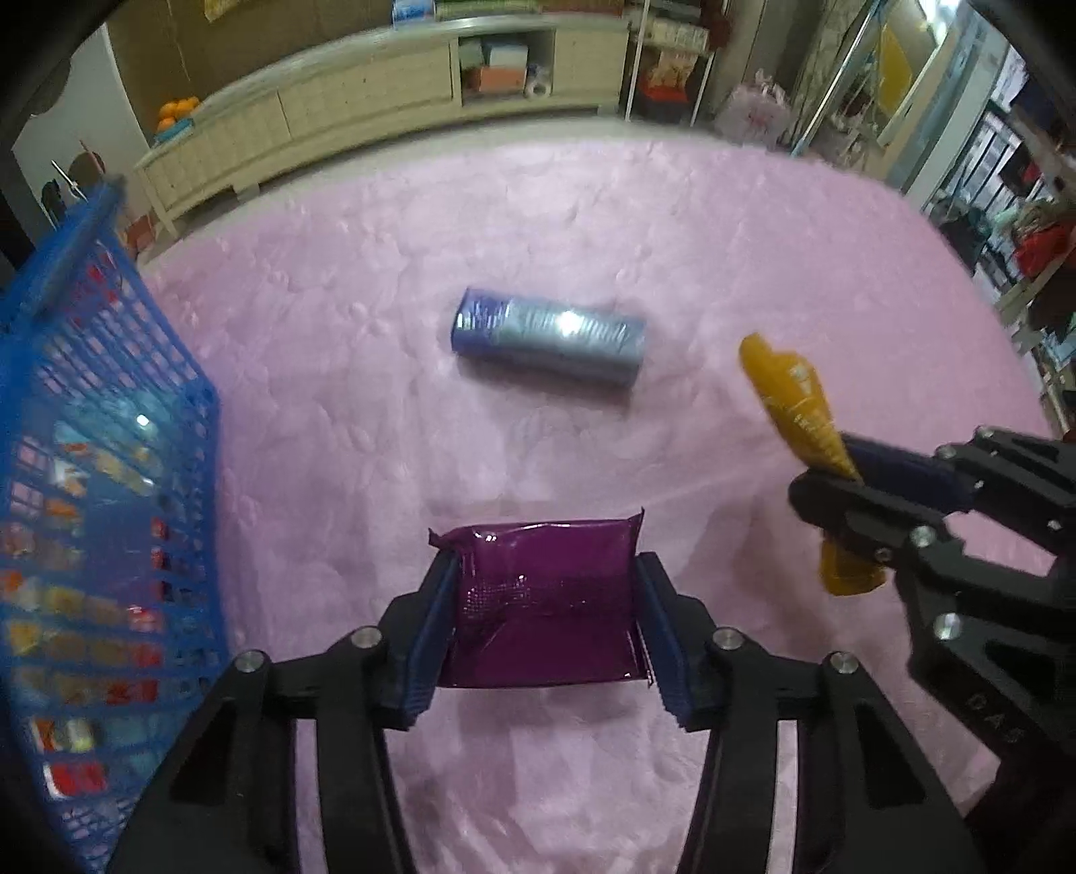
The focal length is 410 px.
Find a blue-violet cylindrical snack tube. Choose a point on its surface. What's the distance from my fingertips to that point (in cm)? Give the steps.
Where the fingertips would meet: at (544, 558), depth: about 13.1 cm
Blue-violet cylindrical snack tube: at (549, 334), depth: about 15.5 cm
Ahead = object depth - fingertip depth = 15.5 - 13.1 = 2.4 cm
Right of the fingertips: about 0.2 cm
Down from the fingertips: about -8.0 cm
Straight-line distance = sqrt(ahead^2 + right^2 + down^2) = sqrt(2.4^2 + 0.2^2 + (-8.0)^2) = 8.4 cm
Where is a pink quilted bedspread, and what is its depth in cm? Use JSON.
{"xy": [604, 234], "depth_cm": 20.7}
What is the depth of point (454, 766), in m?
0.110
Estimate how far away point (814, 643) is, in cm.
12.9
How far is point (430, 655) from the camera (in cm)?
7.6
